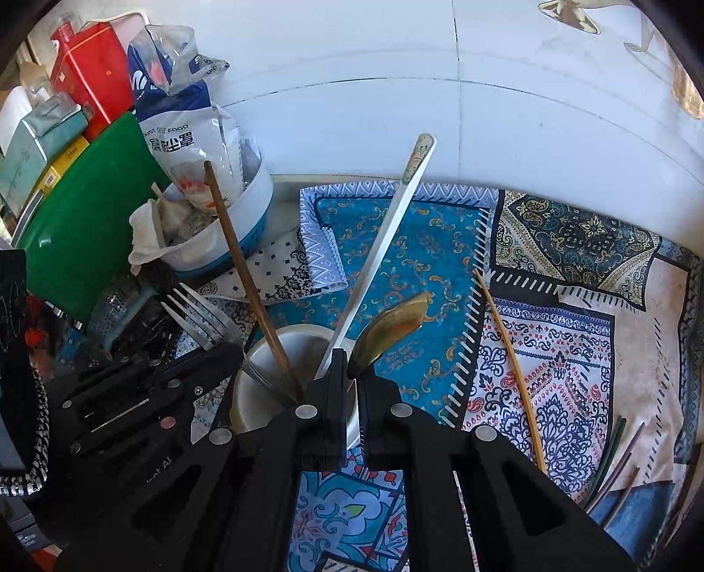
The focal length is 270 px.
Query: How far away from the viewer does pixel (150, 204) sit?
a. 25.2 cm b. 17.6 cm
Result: a
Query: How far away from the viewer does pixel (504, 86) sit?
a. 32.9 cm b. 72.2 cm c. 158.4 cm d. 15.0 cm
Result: d
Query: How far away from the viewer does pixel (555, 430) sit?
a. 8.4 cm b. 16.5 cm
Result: b
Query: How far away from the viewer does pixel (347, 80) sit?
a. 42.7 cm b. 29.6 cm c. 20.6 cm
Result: c
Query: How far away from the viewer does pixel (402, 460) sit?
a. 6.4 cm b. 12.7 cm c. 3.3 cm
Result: a
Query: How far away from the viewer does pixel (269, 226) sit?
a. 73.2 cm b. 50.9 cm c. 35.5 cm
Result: c
